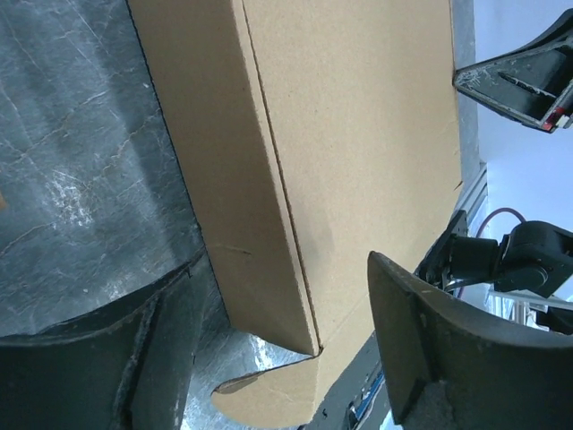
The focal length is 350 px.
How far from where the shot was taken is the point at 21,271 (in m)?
0.126

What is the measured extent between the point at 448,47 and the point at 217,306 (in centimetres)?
28.0

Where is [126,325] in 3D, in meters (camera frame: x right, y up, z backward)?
(-0.036, -0.024, -0.076)

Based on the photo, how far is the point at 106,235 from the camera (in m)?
0.148

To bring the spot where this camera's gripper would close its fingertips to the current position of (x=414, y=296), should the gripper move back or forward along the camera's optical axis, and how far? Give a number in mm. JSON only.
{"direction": "back", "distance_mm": 54}

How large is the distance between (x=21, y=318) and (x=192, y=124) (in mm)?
99

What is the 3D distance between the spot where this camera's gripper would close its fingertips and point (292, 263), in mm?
5

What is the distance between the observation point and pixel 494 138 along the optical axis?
0.681 meters

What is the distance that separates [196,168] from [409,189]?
156mm

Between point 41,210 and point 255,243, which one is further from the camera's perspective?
point 255,243

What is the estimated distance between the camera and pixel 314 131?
0.159 meters

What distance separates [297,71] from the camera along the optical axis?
5.81 inches

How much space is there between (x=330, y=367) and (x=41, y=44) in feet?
0.622

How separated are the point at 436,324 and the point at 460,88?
0.290 metres

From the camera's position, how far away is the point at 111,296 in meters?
0.151

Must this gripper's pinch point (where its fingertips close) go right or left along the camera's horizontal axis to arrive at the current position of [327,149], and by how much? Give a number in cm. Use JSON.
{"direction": "right", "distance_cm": 1.9}

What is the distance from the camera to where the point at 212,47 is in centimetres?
13.1

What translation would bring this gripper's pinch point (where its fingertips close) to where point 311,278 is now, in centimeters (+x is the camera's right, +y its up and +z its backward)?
(1.1, -1.0, -1.4)

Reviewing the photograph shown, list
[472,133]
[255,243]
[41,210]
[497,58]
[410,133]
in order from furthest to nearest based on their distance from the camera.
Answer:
1. [472,133]
2. [497,58]
3. [410,133]
4. [255,243]
5. [41,210]

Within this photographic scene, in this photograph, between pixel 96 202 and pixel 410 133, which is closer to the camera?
pixel 96 202

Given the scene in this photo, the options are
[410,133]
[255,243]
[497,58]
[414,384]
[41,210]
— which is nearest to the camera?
[414,384]

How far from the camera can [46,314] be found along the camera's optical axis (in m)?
0.132

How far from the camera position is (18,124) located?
123 millimetres

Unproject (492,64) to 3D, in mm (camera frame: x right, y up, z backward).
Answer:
(171, 129, -296)

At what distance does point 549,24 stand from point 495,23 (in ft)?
0.255

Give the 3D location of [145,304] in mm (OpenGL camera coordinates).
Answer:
(-38, -23, -90)

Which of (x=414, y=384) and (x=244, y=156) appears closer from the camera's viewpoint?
(x=414, y=384)
